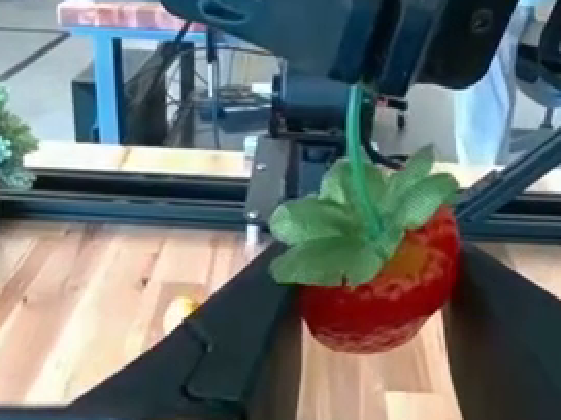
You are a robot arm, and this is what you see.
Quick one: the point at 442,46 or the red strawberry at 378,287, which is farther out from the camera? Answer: The point at 442,46.
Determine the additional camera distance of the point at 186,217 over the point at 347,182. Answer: 535 mm.
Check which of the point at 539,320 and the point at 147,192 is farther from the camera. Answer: The point at 147,192.
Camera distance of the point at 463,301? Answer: 91 mm.
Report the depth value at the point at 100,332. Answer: 496 mm.
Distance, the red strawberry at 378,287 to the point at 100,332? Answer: 430 mm.
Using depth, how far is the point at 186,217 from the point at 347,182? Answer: 544 mm.
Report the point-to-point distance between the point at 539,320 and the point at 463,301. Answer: 16 mm.
